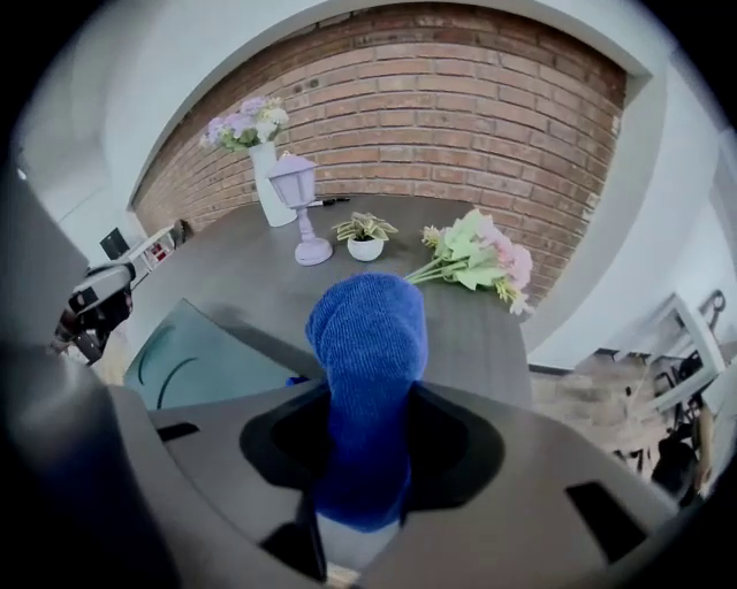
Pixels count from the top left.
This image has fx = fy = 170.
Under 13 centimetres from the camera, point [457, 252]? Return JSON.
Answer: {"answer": false}
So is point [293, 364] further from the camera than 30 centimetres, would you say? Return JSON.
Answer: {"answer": false}
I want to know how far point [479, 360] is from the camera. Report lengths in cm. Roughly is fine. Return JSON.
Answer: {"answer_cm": 17}
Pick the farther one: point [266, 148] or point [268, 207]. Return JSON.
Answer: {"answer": "point [268, 207]"}
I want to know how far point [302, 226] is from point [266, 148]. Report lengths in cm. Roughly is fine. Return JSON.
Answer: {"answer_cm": 30}
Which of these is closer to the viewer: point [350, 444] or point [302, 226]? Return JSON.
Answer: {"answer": "point [350, 444]"}
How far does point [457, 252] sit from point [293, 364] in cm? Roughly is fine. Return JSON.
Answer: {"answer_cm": 26}
